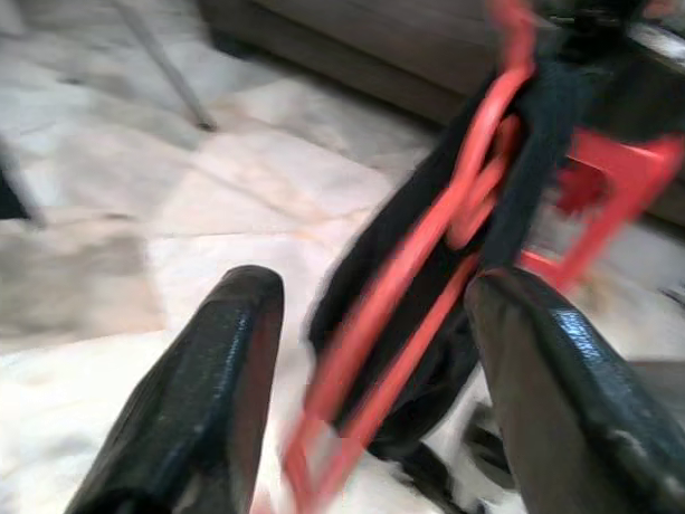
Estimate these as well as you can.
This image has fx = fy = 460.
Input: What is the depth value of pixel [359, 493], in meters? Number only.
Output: 0.794
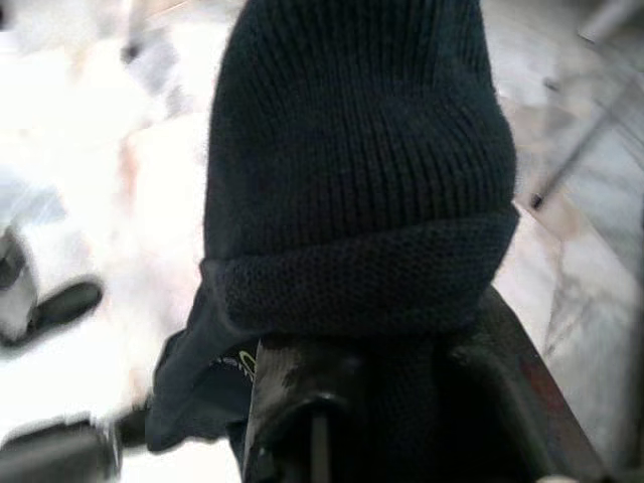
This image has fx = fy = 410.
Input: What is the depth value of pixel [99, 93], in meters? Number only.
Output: 0.915
